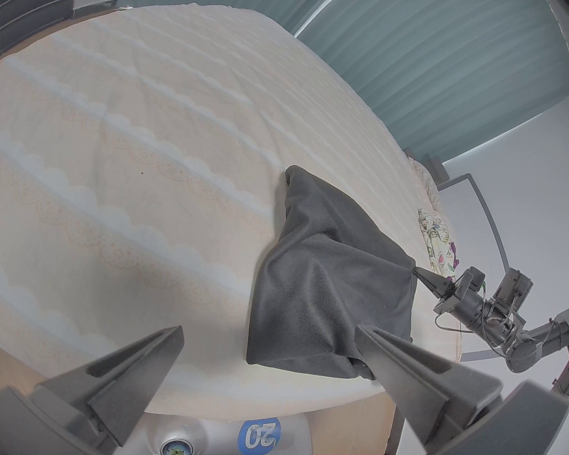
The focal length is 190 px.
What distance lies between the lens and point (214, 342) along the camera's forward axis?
0.355 feet

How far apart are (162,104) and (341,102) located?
0.649 metres

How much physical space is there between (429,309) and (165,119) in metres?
0.777

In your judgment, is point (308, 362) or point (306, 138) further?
point (306, 138)

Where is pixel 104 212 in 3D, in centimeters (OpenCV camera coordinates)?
(-11.7, -1.2, 9.0)

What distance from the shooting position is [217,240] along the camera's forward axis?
0.454 feet

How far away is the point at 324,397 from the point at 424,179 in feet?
5.369

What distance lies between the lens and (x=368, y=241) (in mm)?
233

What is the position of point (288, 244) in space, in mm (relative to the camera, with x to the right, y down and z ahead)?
(3, 14, 159)

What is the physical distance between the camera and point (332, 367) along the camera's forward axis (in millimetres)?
150

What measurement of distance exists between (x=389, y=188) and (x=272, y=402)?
60.2 cm

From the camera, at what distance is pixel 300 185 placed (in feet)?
0.628

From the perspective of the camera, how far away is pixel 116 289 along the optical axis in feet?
0.268

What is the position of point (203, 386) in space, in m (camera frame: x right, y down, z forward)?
(-0.052, 0.106, 0.092)

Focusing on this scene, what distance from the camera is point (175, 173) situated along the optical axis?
134 mm

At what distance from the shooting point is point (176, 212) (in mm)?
125

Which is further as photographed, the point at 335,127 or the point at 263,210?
the point at 335,127

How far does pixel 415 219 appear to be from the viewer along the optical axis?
67.8cm

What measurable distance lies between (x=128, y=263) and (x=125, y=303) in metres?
0.026

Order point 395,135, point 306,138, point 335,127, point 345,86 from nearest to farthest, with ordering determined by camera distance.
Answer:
point 306,138
point 335,127
point 345,86
point 395,135

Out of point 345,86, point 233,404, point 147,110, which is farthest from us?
point 345,86

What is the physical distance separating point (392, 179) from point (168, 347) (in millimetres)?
753
